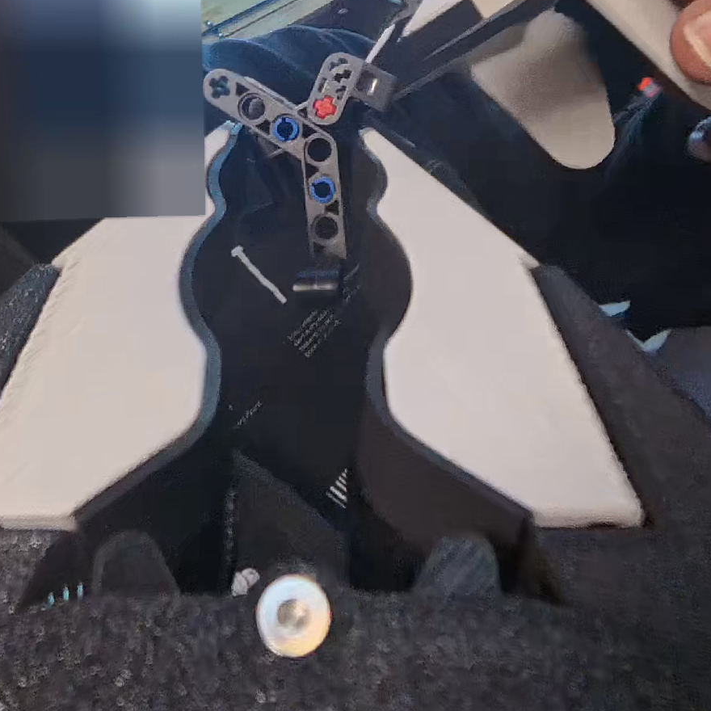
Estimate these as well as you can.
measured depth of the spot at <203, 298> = 9.7 cm
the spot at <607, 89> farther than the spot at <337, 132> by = 4.6 cm
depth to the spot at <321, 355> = 27.5 cm
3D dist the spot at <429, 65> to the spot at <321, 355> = 16.0 cm
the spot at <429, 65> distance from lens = 12.8 cm
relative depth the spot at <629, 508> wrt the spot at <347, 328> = -21.1 cm
